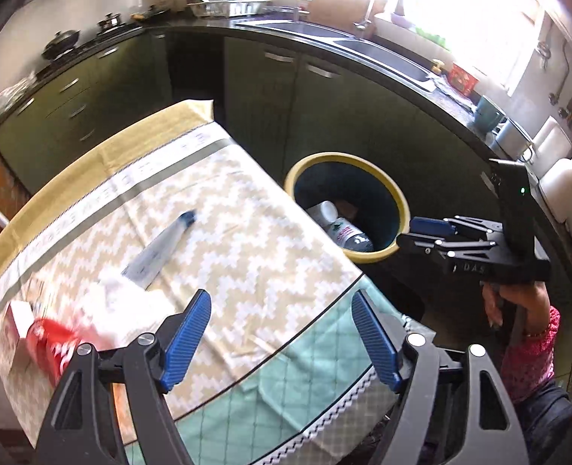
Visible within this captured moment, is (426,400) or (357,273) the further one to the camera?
(357,273)

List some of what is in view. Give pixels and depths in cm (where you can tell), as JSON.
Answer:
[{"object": "flat blue-tipped sachet", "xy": [162, 247], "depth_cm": 22.1}, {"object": "white crumpled wrapper", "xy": [120, 300], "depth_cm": 18.3}, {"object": "red can", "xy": [52, 342]}, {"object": "table", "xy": [245, 251], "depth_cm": 26.0}]

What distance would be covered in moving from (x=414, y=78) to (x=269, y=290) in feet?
3.279

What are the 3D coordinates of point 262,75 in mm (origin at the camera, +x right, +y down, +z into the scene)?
(-87, -599, 737)

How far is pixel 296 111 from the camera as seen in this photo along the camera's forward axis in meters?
0.768

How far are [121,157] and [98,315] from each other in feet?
0.868

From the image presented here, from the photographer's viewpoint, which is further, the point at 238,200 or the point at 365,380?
the point at 238,200

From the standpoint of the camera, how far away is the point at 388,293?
3.205 ft

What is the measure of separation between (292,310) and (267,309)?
0.026 m

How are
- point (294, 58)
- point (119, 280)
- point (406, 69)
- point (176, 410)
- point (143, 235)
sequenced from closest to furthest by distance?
point (176, 410), point (119, 280), point (143, 235), point (294, 58), point (406, 69)

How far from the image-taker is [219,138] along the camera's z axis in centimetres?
35.1

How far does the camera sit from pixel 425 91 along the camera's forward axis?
0.466 m

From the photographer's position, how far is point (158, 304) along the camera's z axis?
0.206 m

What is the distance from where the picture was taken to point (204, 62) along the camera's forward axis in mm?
861

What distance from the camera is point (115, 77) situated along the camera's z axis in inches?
38.60

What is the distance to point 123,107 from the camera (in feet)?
3.974

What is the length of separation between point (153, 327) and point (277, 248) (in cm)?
16.2

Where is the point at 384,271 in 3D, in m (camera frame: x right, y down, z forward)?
(0.473, 0.184, 1.029)
